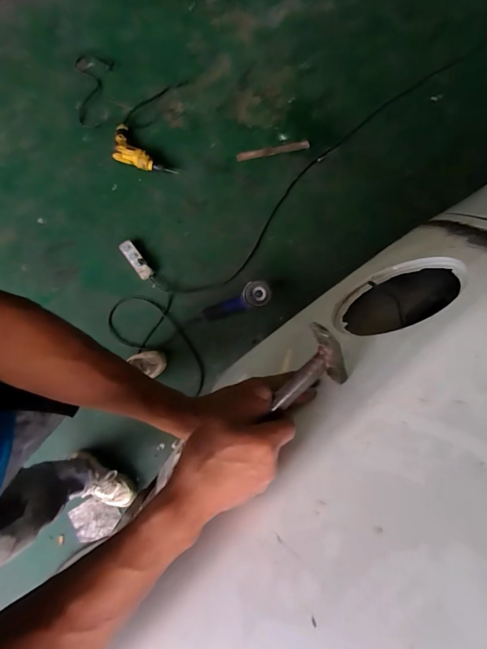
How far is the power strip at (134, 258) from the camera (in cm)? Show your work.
Edge pixels: (122, 242), (149, 279)
Physical size ~ 18.7 cm
Size in pixels = sqrt((149 - 122)**2 + (279 - 242)**2) = 46 px
Focal length ~ 350 px
Distance from the camera = focal length * physical size / size in pixels = 350 * 18.7 / 46 = 142.3 cm
